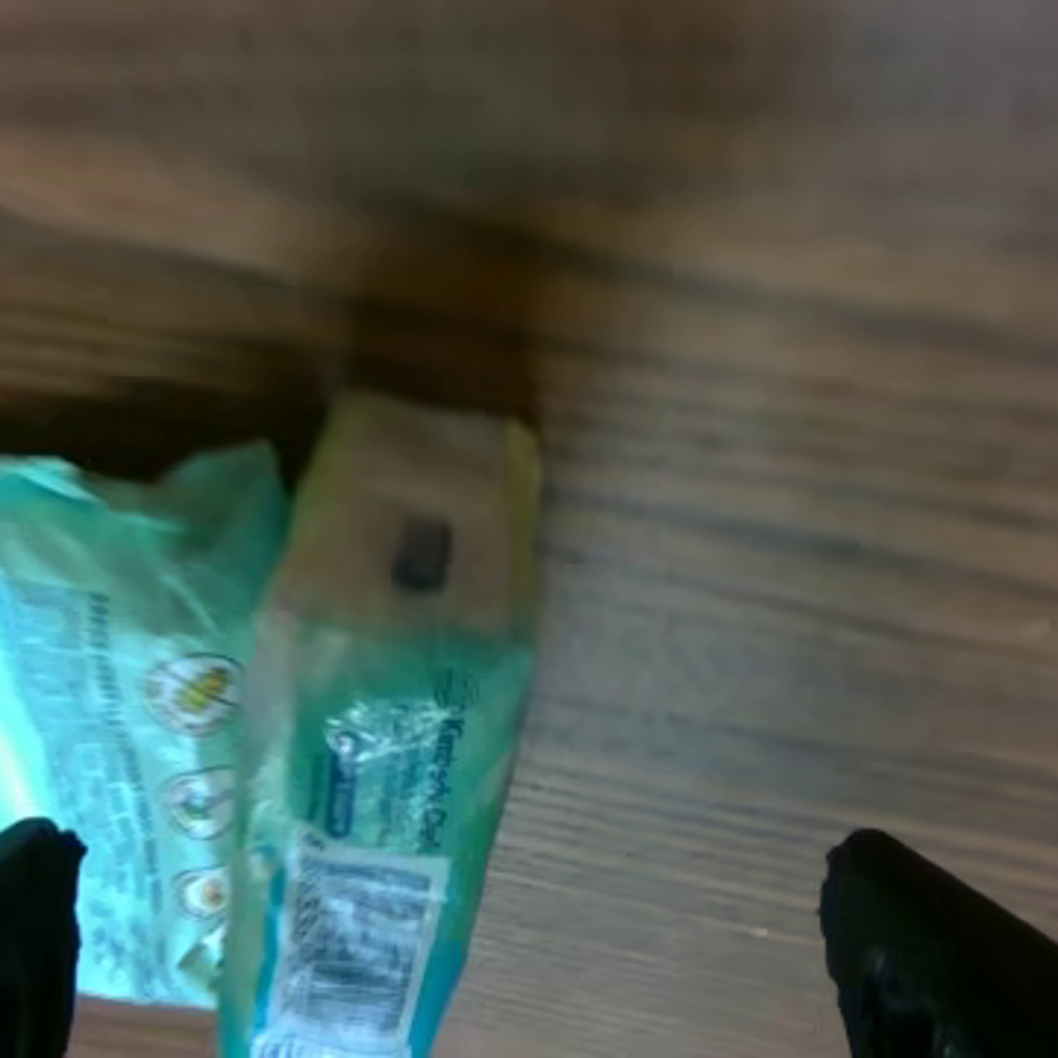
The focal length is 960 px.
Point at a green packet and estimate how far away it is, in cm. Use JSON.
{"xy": [398, 633], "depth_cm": 8.3}
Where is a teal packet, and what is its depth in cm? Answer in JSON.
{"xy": [24, 592], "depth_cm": 11.5}
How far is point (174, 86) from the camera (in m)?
0.11
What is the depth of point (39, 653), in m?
0.12
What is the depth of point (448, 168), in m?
0.11
